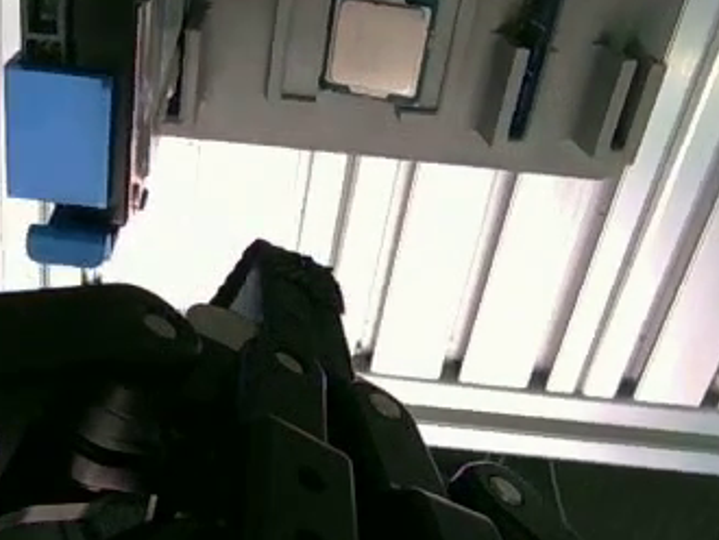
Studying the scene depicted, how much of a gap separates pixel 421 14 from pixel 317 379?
208 millimetres

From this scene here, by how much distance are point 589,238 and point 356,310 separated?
0.322ft

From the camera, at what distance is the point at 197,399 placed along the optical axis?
0.353 feet

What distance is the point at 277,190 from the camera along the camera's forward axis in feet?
1.134

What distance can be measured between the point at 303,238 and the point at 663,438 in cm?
19.8

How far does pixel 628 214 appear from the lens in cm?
36.7

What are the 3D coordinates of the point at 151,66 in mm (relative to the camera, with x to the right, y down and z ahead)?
(-45, -44, 187)

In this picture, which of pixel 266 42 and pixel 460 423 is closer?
pixel 266 42

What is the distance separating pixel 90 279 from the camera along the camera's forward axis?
359 millimetres

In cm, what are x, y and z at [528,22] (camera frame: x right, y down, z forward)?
(5.5, -8.2, 30.9)

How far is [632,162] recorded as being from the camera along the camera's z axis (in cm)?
32.2

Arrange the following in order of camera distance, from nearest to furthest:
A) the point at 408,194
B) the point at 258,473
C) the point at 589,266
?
the point at 258,473 → the point at 408,194 → the point at 589,266

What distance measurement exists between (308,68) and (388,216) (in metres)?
0.074

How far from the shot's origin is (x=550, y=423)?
0.411 m

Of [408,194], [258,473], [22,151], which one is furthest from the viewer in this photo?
[408,194]

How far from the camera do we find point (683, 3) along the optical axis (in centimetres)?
32.9

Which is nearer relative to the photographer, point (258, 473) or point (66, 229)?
point (258, 473)

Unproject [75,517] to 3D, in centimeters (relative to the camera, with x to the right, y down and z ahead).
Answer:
(-3.3, 2.9, 9.6)

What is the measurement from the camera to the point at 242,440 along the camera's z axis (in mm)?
94

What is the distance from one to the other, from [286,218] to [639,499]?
1304mm

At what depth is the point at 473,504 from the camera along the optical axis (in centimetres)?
11.7

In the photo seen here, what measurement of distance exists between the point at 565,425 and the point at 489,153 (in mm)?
145

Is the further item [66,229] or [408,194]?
[408,194]
